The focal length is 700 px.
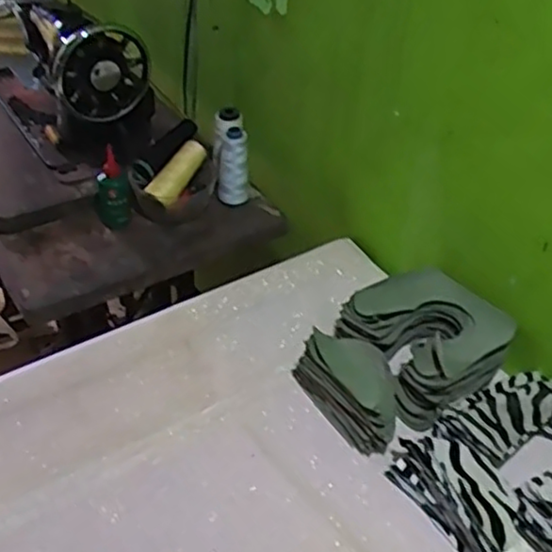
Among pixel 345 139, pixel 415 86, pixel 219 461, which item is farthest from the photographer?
pixel 345 139

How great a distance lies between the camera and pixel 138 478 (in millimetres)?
686

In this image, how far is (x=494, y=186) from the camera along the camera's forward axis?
2.435 feet

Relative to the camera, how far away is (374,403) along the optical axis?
0.68 m

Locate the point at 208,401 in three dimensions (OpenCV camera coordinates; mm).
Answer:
(-73, 136, 762)

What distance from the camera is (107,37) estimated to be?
38.39 inches

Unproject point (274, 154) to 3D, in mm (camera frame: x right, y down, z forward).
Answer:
(-3, -190, 1105)

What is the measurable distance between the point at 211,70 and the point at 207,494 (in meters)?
0.72

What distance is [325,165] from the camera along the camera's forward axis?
100.0 centimetres

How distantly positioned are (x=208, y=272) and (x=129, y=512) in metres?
0.42

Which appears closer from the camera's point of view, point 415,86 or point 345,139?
point 415,86

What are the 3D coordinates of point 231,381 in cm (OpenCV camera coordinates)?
(-5.0, 11.8, 78.4)

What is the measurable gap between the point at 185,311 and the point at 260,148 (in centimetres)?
37.8

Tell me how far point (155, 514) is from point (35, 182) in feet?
1.82

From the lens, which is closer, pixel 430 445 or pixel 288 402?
pixel 430 445

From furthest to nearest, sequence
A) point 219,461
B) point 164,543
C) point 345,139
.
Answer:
point 345,139, point 219,461, point 164,543

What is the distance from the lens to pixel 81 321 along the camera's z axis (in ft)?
2.98

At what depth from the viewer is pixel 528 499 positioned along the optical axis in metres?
0.65

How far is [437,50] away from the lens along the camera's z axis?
753 mm

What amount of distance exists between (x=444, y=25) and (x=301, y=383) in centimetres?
40.2

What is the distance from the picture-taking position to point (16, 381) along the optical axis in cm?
74.9

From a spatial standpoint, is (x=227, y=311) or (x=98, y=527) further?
(x=227, y=311)

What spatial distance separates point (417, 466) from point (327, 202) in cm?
44.8
